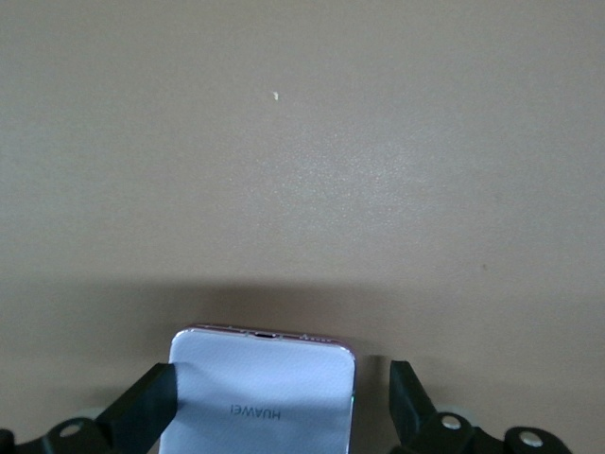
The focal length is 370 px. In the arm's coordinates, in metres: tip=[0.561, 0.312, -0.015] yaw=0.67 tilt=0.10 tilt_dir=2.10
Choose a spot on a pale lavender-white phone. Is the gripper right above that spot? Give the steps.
Pale lavender-white phone: pixel (261, 392)
Where the gripper would land: (282, 369)
Offset right in the picture ≈ -0.007 m
Offset up in the picture ≈ -0.001 m
Picture right, in the arm's axes = (cos(yaw), sin(yaw)) = (cos(0.67), sin(0.67)) = (0.784, 0.621)
Picture up, in the arm's axes = (-sin(yaw), cos(yaw)) = (-0.621, 0.784)
Move = offset right × picture right + offset up × picture up = -0.007 × (0.784, 0.621) + (-0.001) × (-0.621, 0.784) = (-0.005, -0.005) m
Goal = tip + move = (0.561, 0.312) + (-0.005, -0.005) = (0.556, 0.307) m
Distance to move = √((-0.005)² + (-0.005)²) = 0.007 m
Lined up (within 0.02 m)? 0.007 < 0.02, so yes
